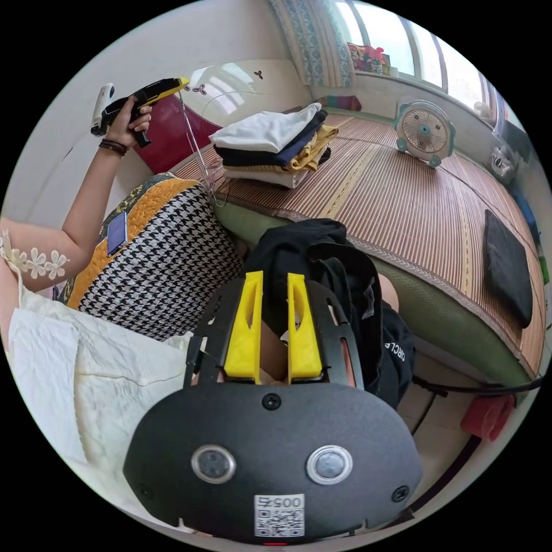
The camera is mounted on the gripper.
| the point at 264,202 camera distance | 22.5 in |
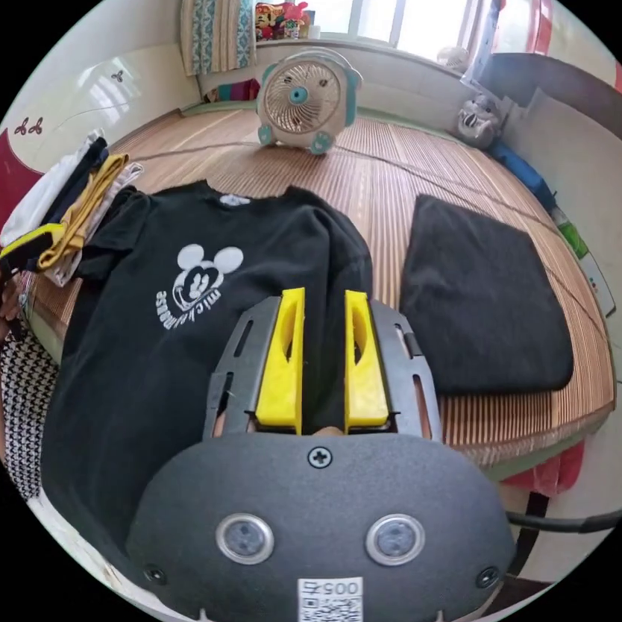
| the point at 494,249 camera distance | 12.1 in |
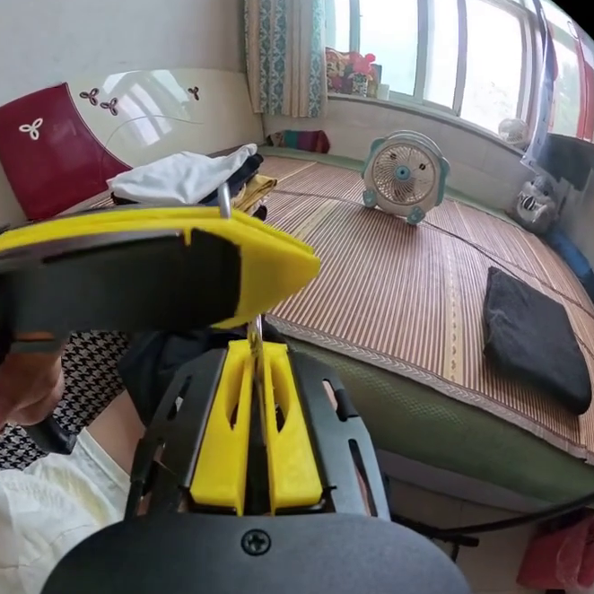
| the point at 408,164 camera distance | 36.6 in |
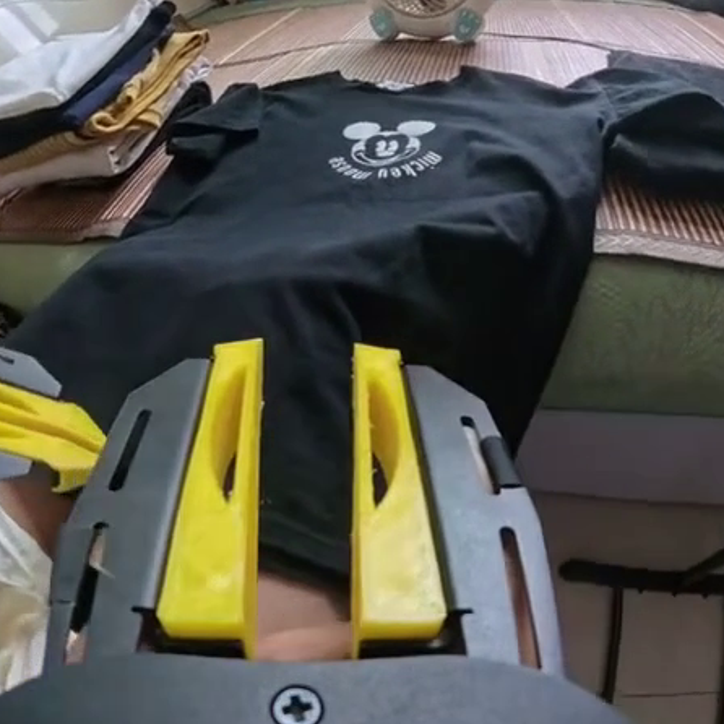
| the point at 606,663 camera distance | 25.3 in |
